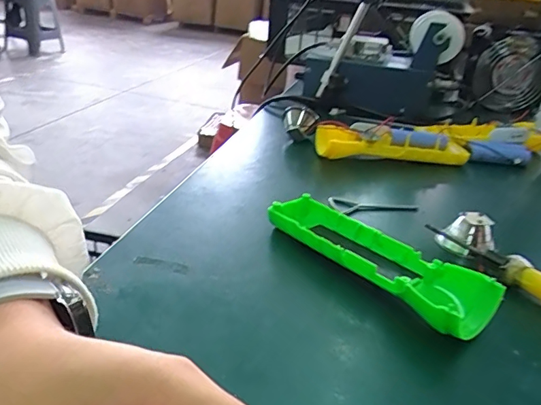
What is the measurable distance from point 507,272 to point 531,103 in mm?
572

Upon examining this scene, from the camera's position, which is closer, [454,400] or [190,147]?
[454,400]

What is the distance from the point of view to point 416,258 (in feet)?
1.046

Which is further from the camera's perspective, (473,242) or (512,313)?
(473,242)

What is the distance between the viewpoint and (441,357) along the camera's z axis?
0.267 m

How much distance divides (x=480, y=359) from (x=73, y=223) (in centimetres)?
23.1

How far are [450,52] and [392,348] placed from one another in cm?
49.3

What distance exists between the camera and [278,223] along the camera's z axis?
364mm

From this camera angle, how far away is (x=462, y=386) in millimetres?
249

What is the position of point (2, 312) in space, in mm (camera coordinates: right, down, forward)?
(-96, 39, 169)

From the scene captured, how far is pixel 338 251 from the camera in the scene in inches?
12.58

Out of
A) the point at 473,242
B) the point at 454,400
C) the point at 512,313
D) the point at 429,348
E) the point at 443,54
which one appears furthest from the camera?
the point at 443,54

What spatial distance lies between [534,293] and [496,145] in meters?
0.287

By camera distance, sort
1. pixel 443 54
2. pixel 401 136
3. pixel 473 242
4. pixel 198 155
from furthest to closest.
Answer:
pixel 198 155
pixel 443 54
pixel 401 136
pixel 473 242

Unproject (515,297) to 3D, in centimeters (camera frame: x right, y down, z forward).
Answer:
(16.3, 6.3, 32.7)

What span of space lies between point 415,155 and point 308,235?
9.21 inches

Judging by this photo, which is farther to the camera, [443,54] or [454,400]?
[443,54]

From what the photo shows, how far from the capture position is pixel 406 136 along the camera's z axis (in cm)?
51.4

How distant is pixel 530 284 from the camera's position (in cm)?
32.1

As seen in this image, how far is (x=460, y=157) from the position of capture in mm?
536

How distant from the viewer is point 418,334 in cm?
27.9

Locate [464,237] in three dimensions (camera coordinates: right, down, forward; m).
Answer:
(0.146, 0.026, 0.370)

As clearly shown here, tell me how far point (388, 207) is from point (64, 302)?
0.304 meters
